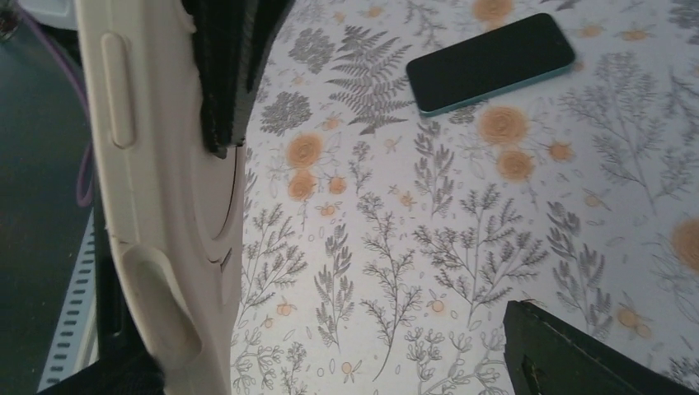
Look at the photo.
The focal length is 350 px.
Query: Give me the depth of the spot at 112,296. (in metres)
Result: 0.075
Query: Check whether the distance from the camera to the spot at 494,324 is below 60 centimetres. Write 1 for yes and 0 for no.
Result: 1
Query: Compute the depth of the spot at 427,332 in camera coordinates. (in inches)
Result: 11.0
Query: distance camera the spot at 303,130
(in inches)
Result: 15.2
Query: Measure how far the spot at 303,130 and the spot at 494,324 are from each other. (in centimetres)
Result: 26.2
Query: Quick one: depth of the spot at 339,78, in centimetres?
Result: 39.7
